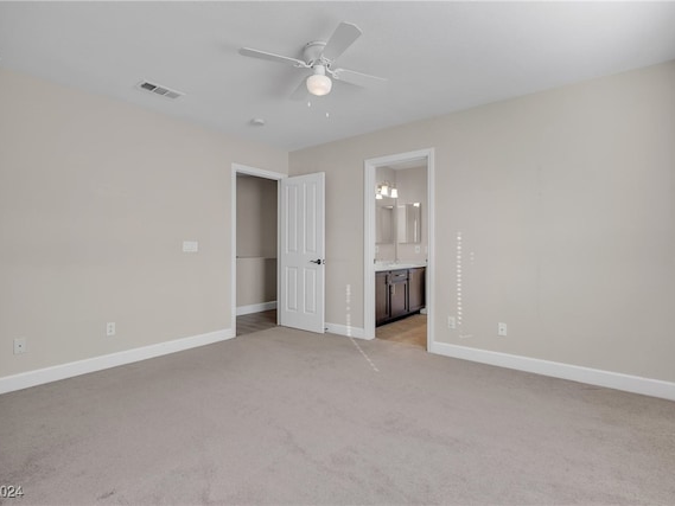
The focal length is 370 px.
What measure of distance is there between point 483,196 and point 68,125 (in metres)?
3.86

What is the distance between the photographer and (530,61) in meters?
2.76

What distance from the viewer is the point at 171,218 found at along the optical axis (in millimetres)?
3949

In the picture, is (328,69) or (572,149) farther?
(572,149)

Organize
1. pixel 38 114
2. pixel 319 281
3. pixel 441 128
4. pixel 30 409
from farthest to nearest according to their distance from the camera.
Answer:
1. pixel 319 281
2. pixel 441 128
3. pixel 38 114
4. pixel 30 409

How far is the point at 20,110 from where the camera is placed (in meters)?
2.95

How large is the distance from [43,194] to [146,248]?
955mm

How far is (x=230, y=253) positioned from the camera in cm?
456

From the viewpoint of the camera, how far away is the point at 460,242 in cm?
379

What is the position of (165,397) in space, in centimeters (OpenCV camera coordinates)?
(-129, 109, 276)

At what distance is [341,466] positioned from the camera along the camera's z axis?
190 centimetres

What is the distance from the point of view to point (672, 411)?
2532mm

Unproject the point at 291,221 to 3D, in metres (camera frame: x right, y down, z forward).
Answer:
(-0.65, -0.45, 5.17)

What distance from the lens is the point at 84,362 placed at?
329cm

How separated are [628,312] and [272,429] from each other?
2846 mm

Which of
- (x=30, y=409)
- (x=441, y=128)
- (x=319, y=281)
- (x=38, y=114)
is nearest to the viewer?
(x=30, y=409)

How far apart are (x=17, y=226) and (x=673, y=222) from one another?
16.6 feet

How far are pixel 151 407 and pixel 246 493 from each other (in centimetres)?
128

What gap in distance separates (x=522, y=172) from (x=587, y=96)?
75 cm

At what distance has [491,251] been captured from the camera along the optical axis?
3.60m

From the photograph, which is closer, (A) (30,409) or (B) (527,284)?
(A) (30,409)

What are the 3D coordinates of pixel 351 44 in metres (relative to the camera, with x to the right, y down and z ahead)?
(0.09, -1.34, 2.37)

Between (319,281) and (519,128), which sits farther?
(319,281)
